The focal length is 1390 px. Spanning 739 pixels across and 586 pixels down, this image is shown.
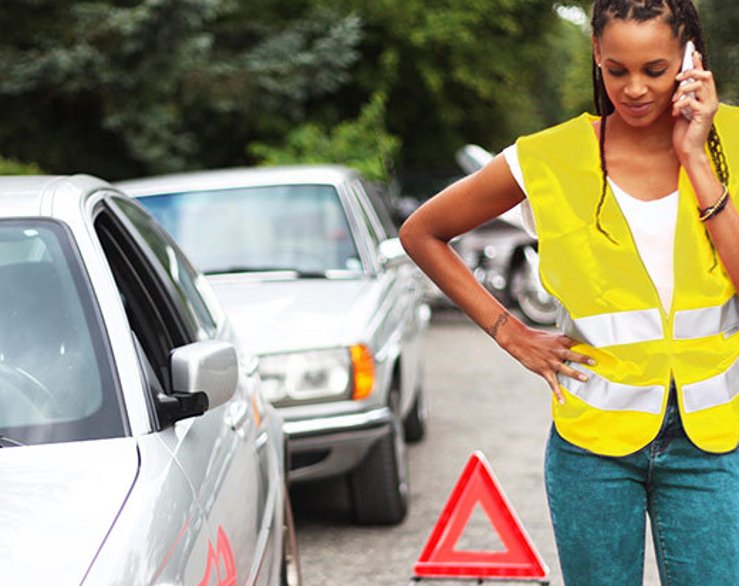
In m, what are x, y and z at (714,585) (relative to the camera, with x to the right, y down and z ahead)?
(0.66, 0.56, 2.64)

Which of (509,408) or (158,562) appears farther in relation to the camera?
(509,408)

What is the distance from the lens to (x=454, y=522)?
17.4ft

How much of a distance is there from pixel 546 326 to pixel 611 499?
488 inches

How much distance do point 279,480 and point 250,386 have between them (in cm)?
32

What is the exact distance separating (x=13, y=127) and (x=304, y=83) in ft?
15.2

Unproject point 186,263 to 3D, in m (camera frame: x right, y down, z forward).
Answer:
(-0.58, -0.09, 4.44)

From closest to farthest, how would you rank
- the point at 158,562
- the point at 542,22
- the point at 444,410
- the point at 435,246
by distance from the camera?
the point at 158,562
the point at 435,246
the point at 444,410
the point at 542,22

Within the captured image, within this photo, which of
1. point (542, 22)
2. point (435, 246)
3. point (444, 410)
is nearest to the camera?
point (435, 246)

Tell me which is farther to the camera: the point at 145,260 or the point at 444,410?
the point at 444,410

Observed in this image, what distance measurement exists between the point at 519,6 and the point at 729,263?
30.7 metres

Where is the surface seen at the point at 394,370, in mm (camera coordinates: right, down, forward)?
(121, 375, 6733)

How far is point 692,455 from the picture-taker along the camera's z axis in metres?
2.62

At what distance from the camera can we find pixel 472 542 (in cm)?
608

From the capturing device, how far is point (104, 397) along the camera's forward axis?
2928 mm

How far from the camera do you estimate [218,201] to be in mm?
7697

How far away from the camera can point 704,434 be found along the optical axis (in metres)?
2.60

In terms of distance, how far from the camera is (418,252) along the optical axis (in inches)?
116

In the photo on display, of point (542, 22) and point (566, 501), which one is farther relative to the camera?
point (542, 22)

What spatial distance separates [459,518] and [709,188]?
9.77ft

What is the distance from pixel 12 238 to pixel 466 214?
1.15m

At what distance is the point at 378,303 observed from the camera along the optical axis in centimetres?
677

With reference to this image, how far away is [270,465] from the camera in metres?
4.17
